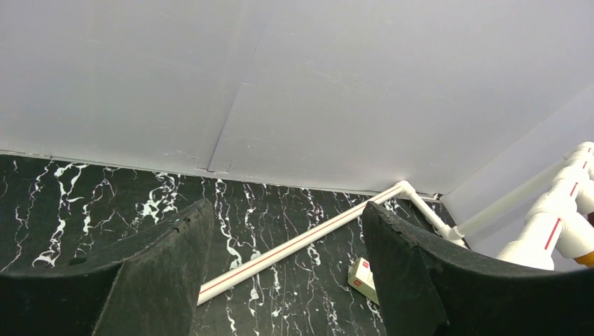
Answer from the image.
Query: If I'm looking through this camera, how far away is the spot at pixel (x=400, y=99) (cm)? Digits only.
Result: 62.9
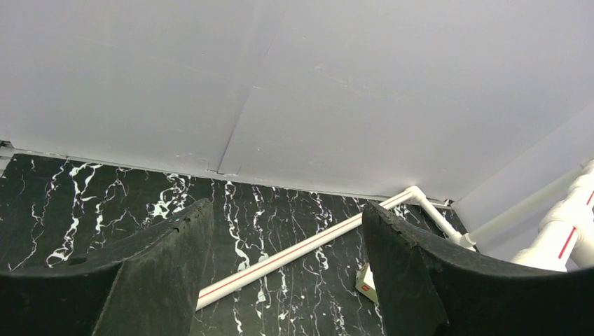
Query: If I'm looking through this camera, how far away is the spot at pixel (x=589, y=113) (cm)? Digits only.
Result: 72.3
